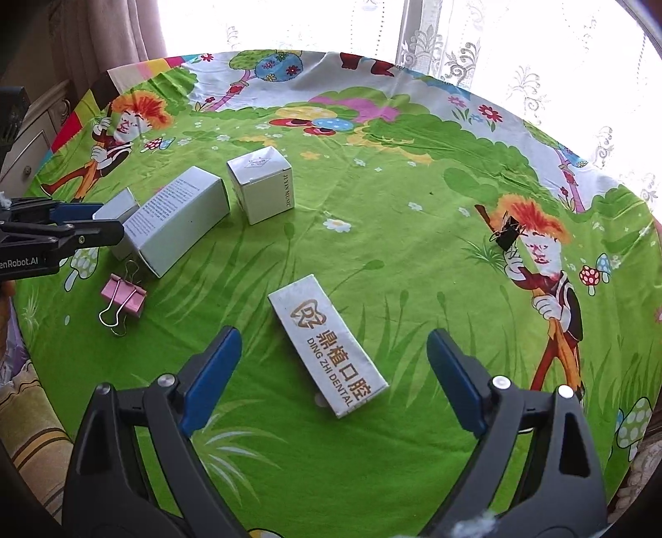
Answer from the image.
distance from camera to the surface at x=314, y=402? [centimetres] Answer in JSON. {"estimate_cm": 12.3}
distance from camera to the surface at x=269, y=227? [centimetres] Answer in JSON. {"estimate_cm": 19.2}
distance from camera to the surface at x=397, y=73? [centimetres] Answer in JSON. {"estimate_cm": 34.7}
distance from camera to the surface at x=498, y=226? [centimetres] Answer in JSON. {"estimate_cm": 21.3}
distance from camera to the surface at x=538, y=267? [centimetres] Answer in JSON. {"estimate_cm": 18.7}
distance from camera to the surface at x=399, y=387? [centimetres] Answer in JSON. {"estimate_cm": 13.0}
